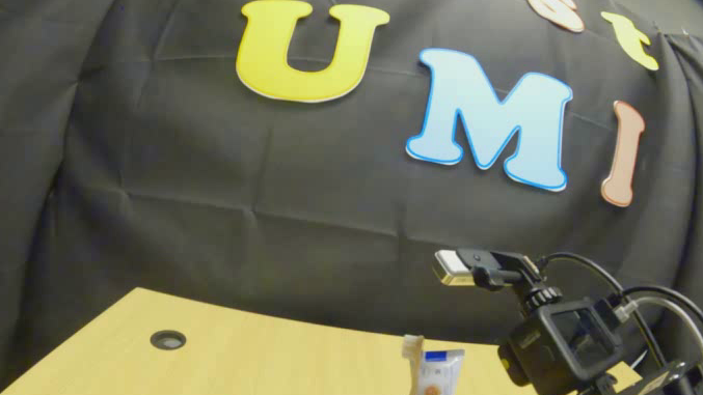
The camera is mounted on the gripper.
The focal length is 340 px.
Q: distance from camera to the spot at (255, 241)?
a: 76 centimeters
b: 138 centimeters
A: a: 76 centimeters
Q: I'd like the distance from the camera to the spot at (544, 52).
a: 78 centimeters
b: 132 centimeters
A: a: 78 centimeters
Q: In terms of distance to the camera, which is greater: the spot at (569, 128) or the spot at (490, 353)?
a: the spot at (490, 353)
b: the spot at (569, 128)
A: b: the spot at (569, 128)
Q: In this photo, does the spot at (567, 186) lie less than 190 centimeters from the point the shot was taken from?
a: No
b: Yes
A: b: Yes
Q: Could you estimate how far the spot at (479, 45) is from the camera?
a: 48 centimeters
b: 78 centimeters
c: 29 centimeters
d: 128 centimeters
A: b: 78 centimeters
